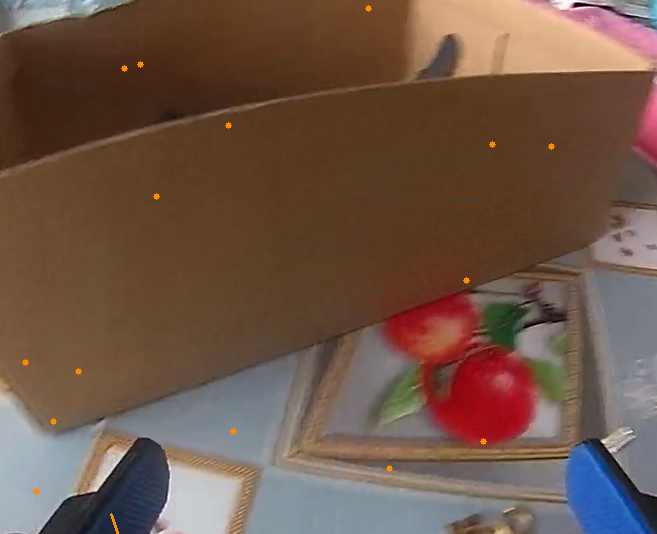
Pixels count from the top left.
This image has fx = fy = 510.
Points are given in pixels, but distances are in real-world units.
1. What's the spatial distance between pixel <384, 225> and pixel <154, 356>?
9.3cm
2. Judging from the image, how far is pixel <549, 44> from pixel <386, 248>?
16.4cm
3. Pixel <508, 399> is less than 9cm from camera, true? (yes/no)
no
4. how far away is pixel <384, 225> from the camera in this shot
17.6cm
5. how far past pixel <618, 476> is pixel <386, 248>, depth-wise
10.4cm
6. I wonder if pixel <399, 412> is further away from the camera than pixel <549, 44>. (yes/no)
no
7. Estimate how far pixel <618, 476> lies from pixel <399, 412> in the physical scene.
10.9cm
